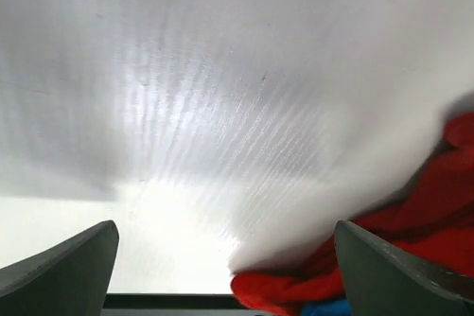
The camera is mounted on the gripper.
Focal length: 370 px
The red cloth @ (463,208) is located 4.2 inches from the end effector's fingertips.
